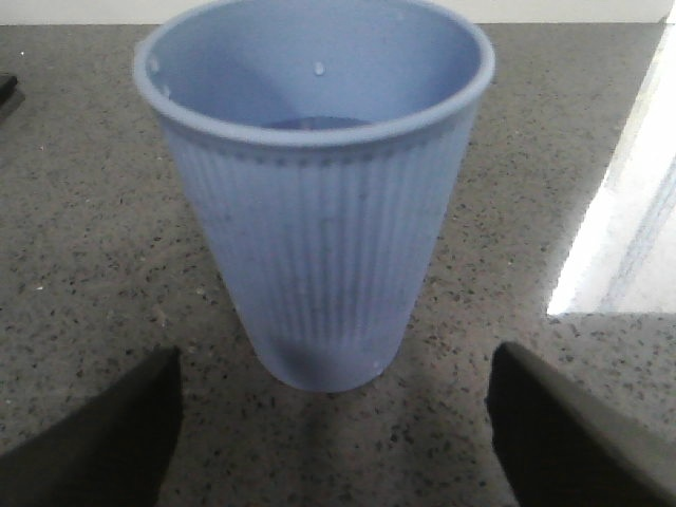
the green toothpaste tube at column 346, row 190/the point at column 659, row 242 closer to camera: no green toothpaste tube visible
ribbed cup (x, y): column 318, row 201
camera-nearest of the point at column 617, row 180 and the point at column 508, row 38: the point at column 617, row 180
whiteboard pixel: not in this picture
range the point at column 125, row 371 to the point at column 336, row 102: 11.9 centimetres
